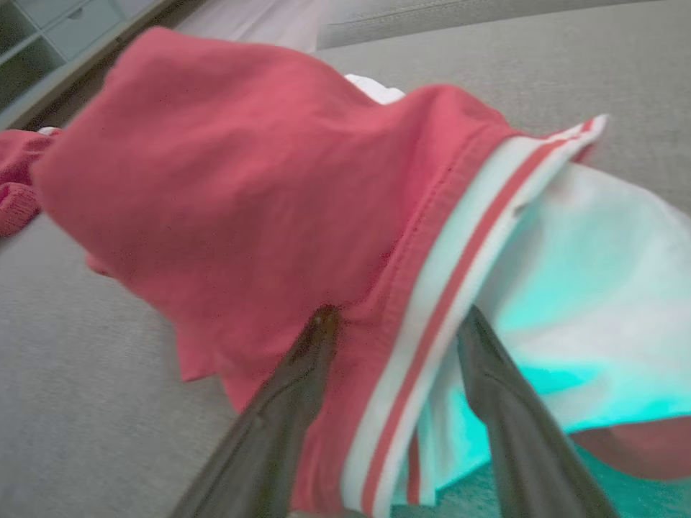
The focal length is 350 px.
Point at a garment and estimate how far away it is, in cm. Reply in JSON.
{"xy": [266, 196], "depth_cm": 9.0}
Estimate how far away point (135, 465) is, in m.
0.143
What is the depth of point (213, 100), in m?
0.097
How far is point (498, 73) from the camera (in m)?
0.207
